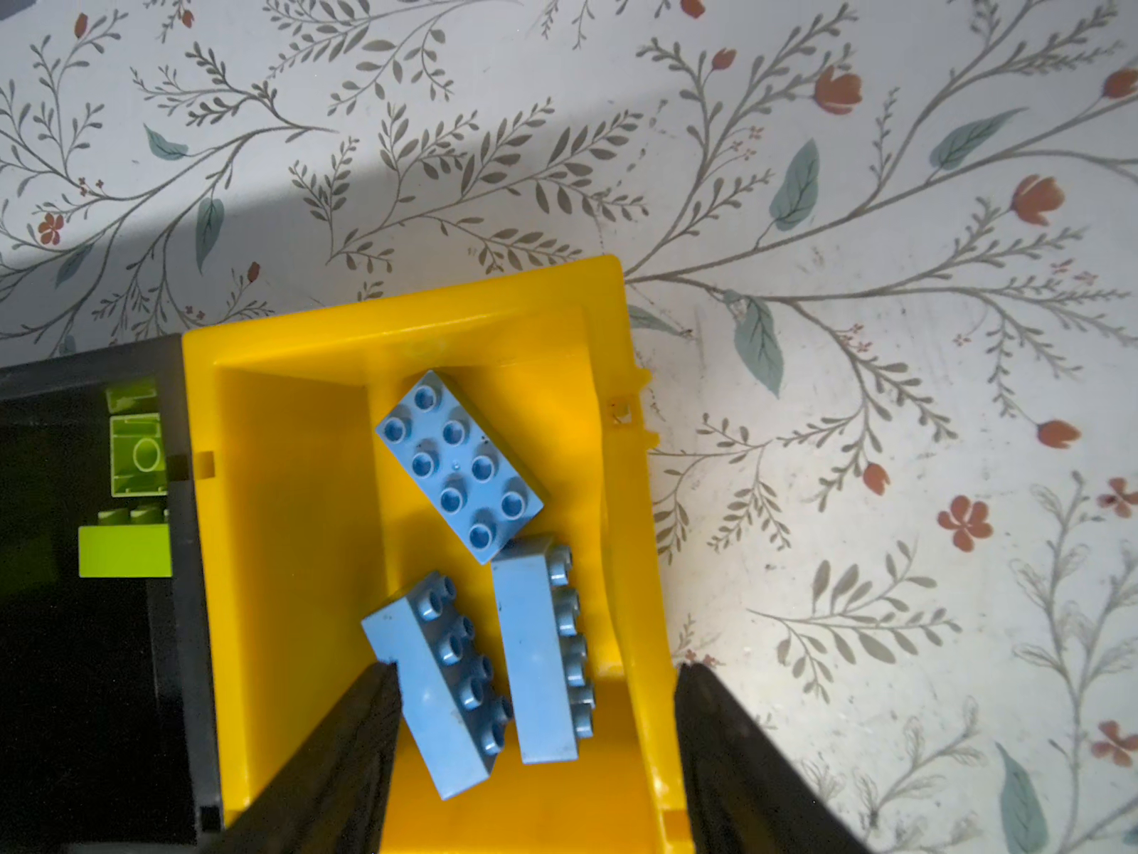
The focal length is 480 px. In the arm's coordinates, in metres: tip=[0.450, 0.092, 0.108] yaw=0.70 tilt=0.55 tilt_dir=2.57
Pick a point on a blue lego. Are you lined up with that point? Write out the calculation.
Blue lego: at (480, 490)
Spot straight below the gripper: (588, 572)
Gap right in the picture ≈ -0.037 m
Gap up in the picture ≈ 0.032 m
Picture right, in the arm's axes = (cos(yaw), sin(yaw)) = (cos(0.70), sin(0.70)) = (0.765, 0.644)
Picture up, in the arm's axes = (-sin(yaw), cos(yaw)) = (-0.644, 0.765)
Move = gap right · picture right + gap up · picture up = -0.037 · (0.765, 0.644) + 0.032 · (-0.644, 0.765) = (-0.049, 0.001) m
Goal = tip + move = (0.450, 0.092) + (-0.049, 0.001) = (0.401, 0.093) m
Length of the move = √((-0.049)² + 0.001²) = 0.049 m
Lined up (within 0.02 m)? 0.049 ≥ 0.02, so no
